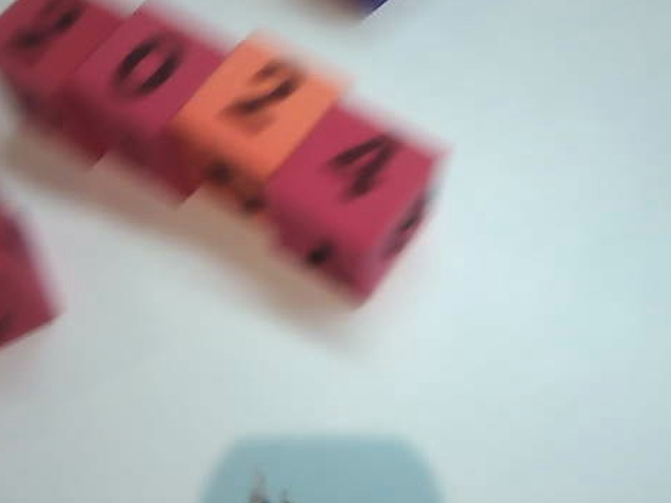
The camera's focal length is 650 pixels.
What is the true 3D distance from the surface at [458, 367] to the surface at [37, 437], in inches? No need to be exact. They're about 7 inches apart.
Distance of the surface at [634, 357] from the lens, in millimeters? The surface at [634, 357] sits about 266 millimeters away.
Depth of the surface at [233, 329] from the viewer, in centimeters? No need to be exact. That's 28 centimeters.
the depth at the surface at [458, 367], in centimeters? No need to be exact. 27 centimeters.
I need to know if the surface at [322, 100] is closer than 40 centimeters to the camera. Yes
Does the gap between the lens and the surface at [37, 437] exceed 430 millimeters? No
